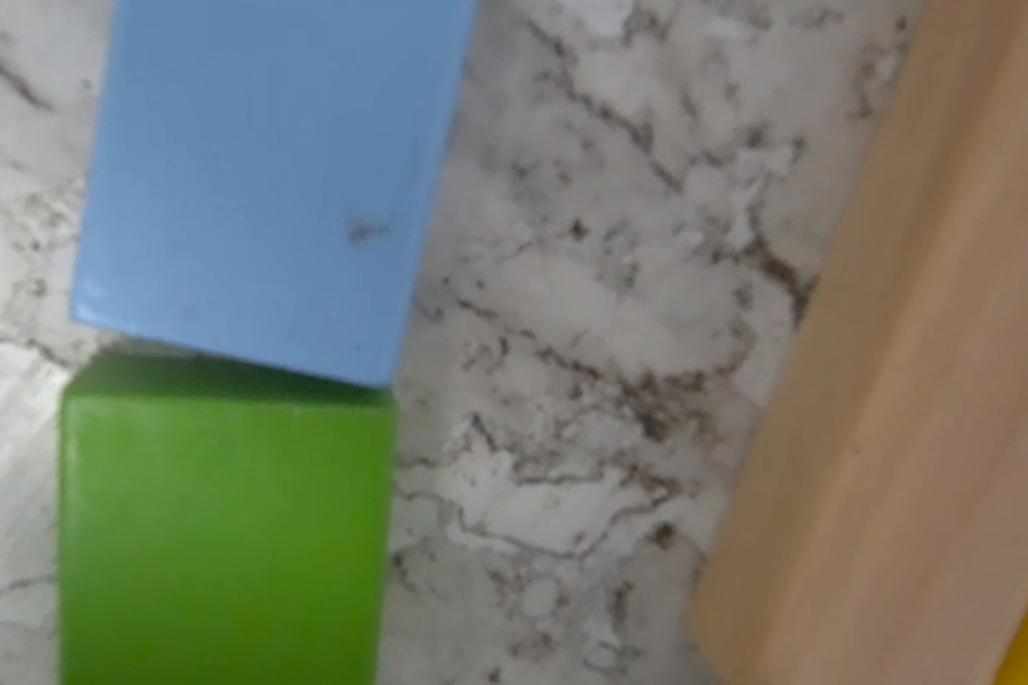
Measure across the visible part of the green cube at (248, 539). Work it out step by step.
Physical size: about 3.0 cm
Opposite edges: (57, 533), (387, 544)
Size in the image = sqrt((387 - 57)^2 + (544 - 533)^2) = 330 px
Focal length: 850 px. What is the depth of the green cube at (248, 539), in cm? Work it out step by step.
Depth = focal length * physical size / size in the image = 850 * 3.0 / 330 = 7.7 cm
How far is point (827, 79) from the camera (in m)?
0.09
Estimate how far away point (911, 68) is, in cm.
8.9
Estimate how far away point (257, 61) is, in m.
0.07
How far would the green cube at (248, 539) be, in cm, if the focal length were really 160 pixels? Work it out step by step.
Depth = focal length * physical size / size in the image = 160 * 3.0 / 330 = 1.5 cm
